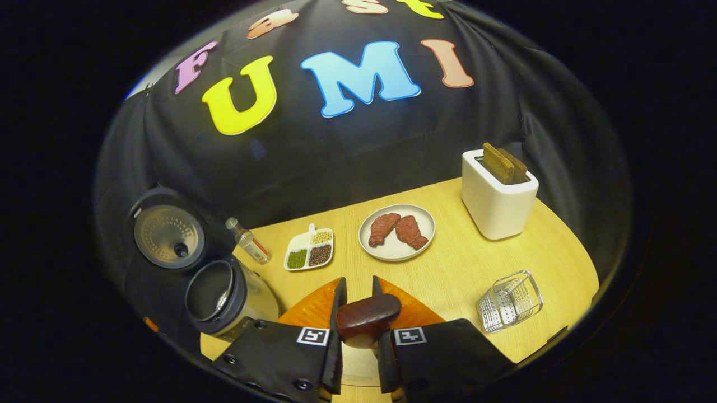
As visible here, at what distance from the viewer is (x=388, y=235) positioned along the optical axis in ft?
1.547

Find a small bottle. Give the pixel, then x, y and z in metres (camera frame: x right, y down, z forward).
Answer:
[249, 242], at (-0.339, 0.127, 0.469)

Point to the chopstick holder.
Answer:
[510, 299]

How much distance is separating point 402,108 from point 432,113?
123mm

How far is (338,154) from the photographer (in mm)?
595

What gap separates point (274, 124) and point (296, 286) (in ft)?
1.888

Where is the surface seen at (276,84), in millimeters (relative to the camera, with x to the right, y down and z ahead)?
(-279, -464, 418)

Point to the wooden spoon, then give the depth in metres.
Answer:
(367,319), 0.065 metres

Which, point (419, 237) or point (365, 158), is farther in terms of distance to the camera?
point (365, 158)

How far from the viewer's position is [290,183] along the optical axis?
62.9 cm

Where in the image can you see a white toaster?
(499, 196)

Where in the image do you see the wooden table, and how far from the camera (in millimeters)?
(448,269), 331 millimeters

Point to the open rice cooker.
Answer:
(215, 291)

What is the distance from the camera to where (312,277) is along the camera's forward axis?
42.4cm

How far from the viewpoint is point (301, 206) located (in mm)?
683

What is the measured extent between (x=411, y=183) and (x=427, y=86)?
45.4cm

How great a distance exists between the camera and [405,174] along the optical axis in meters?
0.667

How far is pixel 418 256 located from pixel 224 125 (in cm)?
78.8

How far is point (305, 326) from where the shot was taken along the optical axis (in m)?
0.068

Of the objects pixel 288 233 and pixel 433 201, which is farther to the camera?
pixel 288 233

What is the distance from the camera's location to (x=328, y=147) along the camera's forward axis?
578 millimetres

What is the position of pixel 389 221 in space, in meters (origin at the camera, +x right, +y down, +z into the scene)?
(0.085, 0.050, 0.500)

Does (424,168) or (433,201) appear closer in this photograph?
(433,201)
